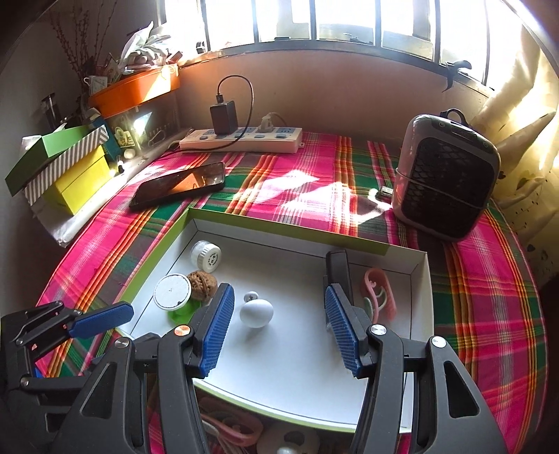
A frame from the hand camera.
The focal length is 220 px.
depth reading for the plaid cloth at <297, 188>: 28.5 centimeters
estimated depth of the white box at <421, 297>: 14.3 centimeters
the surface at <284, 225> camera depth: 19.1 centimeters
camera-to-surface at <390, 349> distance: 6.3 centimeters
